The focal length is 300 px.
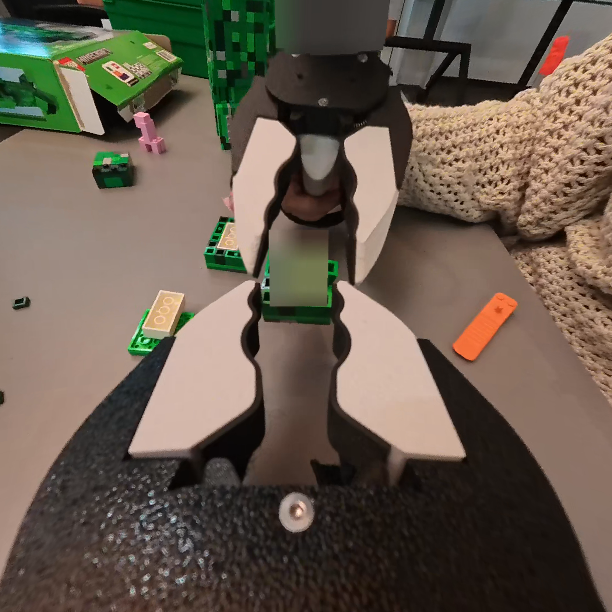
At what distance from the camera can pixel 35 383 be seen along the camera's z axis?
0.527 feet

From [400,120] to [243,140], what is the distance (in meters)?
0.089

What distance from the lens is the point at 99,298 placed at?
0.204m

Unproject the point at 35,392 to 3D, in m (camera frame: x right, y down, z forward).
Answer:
(-0.150, 0.048, 0.158)

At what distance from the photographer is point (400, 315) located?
0.736ft

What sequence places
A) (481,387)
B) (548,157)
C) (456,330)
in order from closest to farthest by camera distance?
(481,387)
(456,330)
(548,157)

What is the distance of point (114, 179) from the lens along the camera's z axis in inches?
11.53

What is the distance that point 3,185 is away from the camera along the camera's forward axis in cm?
28.0

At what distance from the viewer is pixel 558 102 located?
0.245 metres

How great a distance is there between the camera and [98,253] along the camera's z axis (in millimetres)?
234

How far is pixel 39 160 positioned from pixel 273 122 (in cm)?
32.3

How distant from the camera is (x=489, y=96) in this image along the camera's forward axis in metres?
3.161

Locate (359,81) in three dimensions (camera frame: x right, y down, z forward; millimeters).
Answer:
(31, -129, 172)

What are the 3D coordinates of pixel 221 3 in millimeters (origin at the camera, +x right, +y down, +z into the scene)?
(-84, -299, 289)

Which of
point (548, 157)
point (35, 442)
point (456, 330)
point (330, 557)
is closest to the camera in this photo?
point (330, 557)

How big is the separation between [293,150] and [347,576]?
17.3cm

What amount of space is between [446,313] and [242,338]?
18.7 cm

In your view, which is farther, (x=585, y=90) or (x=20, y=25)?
(x=20, y=25)

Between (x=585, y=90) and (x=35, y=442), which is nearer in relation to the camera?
(x=35, y=442)

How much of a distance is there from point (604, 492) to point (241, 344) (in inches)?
7.98

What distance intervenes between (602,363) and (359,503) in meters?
0.240

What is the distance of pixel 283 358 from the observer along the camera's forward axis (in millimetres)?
190
